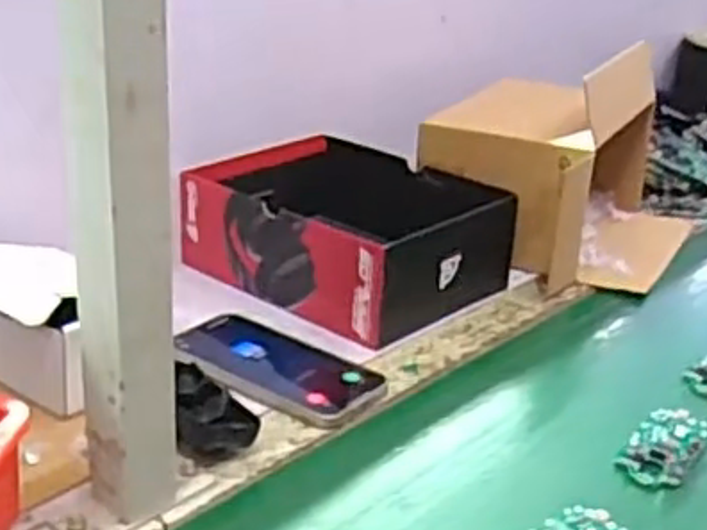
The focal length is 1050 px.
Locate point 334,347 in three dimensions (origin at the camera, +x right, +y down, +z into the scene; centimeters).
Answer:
(-1.5, 6.5, 82.6)

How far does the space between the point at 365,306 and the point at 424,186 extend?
22.0cm

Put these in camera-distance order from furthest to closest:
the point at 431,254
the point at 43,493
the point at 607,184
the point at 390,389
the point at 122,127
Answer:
the point at 607,184, the point at 431,254, the point at 390,389, the point at 43,493, the point at 122,127

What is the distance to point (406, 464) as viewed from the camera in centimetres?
69.2

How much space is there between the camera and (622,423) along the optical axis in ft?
2.480

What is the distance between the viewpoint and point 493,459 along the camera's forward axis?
27.65 inches

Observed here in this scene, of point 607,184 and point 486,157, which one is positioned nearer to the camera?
point 486,157

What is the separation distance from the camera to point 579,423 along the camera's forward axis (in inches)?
29.69

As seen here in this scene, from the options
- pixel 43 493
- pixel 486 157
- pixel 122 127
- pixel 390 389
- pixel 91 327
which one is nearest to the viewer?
pixel 122 127

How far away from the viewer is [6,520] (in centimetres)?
56.4

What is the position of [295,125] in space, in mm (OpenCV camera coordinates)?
(-56, -134, 1026)

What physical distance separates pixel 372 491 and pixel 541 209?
0.401m

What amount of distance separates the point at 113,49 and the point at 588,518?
15.64 inches

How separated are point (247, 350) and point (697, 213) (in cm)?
60.6

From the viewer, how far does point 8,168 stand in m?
0.768

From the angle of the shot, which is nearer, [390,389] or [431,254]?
[390,389]

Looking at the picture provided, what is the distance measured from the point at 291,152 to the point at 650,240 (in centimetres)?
37.5

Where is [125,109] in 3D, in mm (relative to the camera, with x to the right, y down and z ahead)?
(-109, -74, 511)

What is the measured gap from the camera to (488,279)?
0.931 meters

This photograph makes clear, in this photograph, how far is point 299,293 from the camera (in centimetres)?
87.4

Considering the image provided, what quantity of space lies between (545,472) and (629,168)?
0.545 m

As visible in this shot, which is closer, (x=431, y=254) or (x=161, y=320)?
(x=161, y=320)

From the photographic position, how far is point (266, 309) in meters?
0.866
